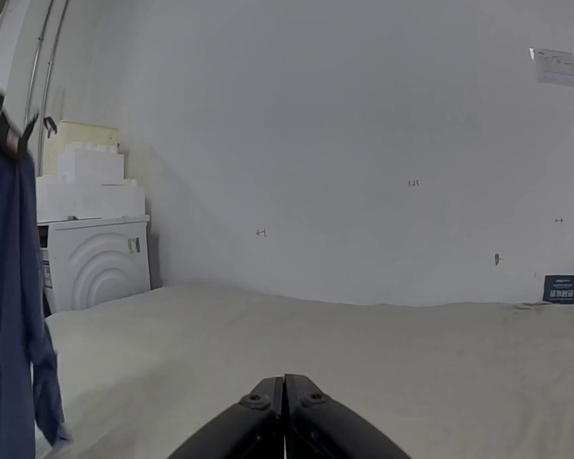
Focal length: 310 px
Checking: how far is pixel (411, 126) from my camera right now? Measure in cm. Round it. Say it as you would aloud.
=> one hundred ten centimetres
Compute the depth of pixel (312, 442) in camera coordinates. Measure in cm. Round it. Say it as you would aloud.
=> seven centimetres
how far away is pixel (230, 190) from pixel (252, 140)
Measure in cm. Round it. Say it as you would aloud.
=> twenty-five centimetres
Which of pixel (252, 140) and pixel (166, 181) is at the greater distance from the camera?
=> pixel (166, 181)
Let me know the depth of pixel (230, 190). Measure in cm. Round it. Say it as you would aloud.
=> one hundred forty-one centimetres
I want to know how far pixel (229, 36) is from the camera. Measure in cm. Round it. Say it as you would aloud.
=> one hundred thirty-eight centimetres
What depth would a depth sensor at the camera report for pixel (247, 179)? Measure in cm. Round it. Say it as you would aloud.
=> one hundred thirty-seven centimetres
